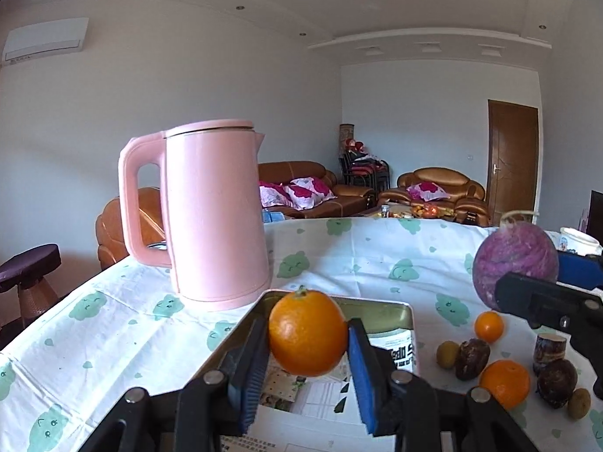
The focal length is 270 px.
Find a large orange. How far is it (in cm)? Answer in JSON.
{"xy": [306, 323], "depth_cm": 10.4}
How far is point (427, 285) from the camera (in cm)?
36.0
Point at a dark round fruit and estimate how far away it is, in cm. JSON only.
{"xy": [474, 353], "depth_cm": 18.3}
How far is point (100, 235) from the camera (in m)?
1.50
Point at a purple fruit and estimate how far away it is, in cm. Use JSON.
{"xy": [520, 248], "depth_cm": 9.4}
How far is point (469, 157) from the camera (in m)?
3.42
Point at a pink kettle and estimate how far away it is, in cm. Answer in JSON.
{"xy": [216, 256], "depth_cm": 30.5}
